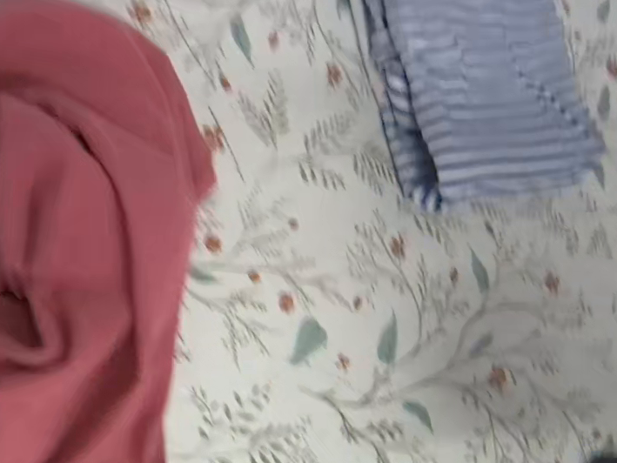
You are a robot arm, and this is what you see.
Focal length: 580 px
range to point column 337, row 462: 34.8cm
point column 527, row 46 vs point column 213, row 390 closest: point column 213, row 390
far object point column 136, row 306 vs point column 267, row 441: point column 267, row 441
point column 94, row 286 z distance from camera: 23.2cm
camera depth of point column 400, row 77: 45.1cm
